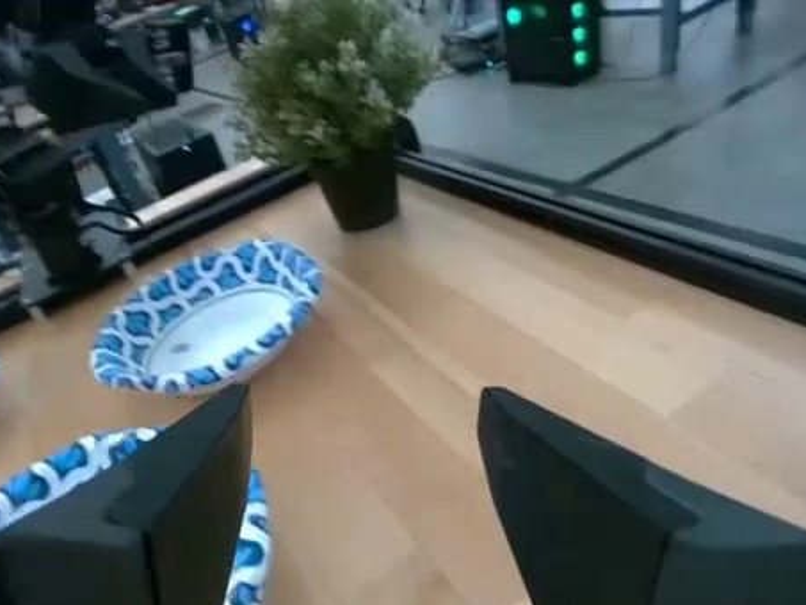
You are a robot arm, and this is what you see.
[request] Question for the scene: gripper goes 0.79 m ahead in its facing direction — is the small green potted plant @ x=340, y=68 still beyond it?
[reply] No
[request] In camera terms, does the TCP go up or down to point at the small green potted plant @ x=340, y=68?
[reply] Up
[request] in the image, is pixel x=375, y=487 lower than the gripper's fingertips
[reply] Yes
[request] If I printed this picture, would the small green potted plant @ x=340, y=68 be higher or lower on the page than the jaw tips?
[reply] Higher
